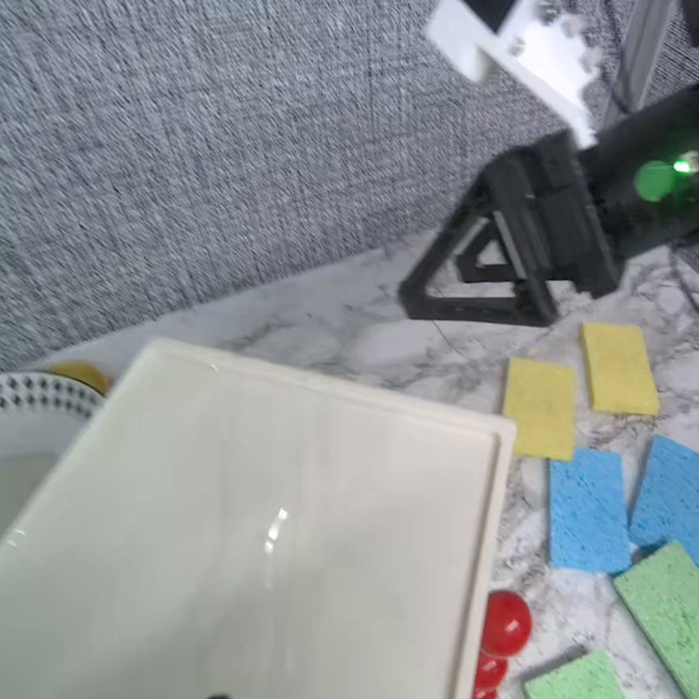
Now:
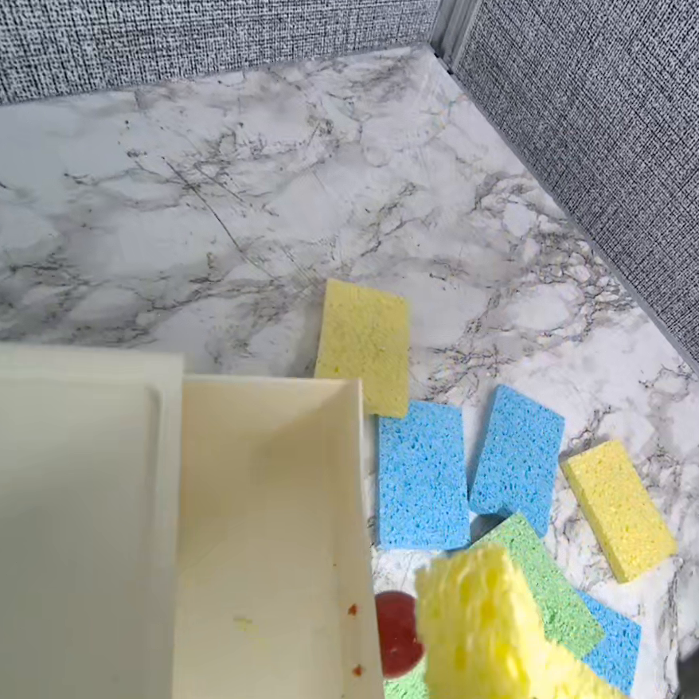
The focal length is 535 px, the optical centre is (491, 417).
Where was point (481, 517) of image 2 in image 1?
[641, 547]
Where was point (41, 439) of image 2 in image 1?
[355, 411]
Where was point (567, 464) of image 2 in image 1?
out of view
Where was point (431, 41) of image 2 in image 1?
hidden
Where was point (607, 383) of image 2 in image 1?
out of view
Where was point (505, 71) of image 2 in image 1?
hidden
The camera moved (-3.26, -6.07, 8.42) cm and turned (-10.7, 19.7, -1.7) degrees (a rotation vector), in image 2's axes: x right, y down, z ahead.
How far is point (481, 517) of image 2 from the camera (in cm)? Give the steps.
Match in image 1: (641, 547)
Lens distortion: small, but non-square pixels can throw off triangulation
Depth ≈ 45.3 cm
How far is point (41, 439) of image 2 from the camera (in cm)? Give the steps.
Match in image 1: (355, 411)
Lens distortion: small
Without the rotation = (355, 411) rotated by (10.7, -19.7, 1.7) degrees = (126, 291)
Parallax in y = 291 − 439 = -148 px
Pixels from centre = 291 − 417 = -126 px
Depth = (focal length × move down − pixels from centre × move ahead) / parallax = (535 × (-6.07) − (-126) × 8.42) / (-148) = (-3247.45 − (-1060.92)) / (-148) = -2186.53 / (-148) = 14.8 cm
